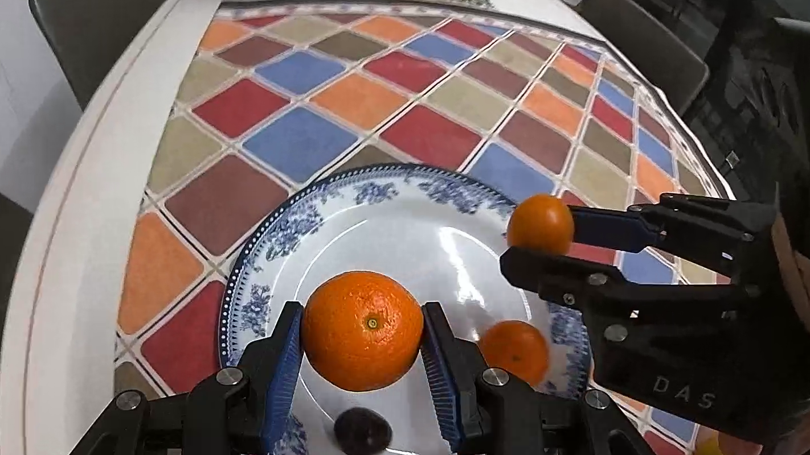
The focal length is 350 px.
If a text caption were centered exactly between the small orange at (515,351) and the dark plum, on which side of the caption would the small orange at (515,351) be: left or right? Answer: right
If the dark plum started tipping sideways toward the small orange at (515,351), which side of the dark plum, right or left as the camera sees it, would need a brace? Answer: right
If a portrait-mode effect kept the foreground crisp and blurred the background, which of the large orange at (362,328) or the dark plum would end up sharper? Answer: the large orange
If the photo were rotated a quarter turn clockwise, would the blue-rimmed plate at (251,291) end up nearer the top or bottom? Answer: top
